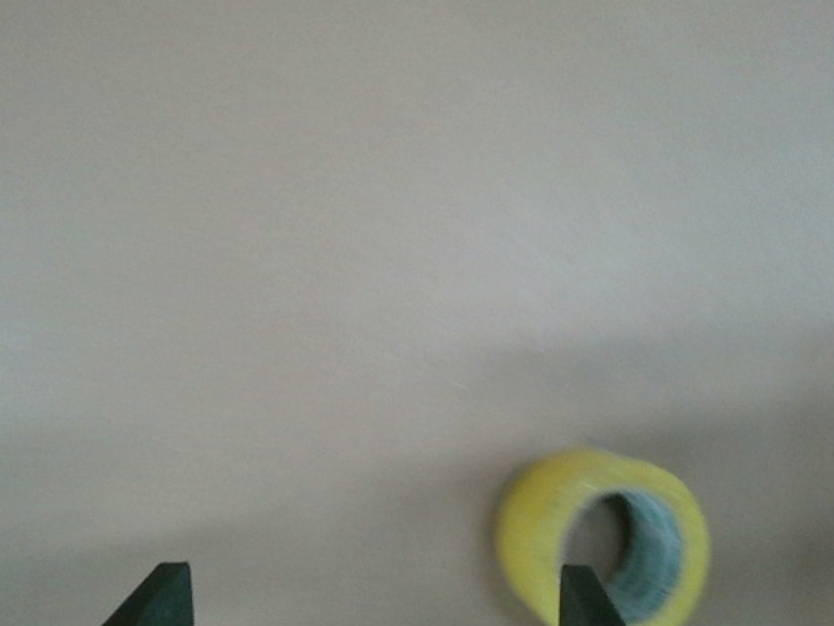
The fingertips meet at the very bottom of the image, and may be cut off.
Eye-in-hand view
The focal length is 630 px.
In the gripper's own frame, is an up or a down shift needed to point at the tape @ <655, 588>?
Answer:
Down.
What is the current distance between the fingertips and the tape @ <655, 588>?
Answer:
Roughly 24.3 centimeters.
